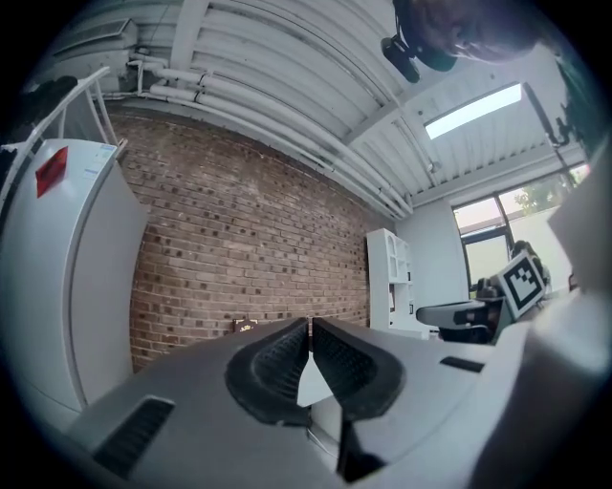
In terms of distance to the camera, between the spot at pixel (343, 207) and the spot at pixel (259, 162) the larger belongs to the spot at pixel (343, 207).
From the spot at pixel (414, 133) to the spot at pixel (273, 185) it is 1.9 meters.
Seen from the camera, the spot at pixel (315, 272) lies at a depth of 1.3 meters.
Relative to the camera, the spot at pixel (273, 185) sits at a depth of 1.2 meters.
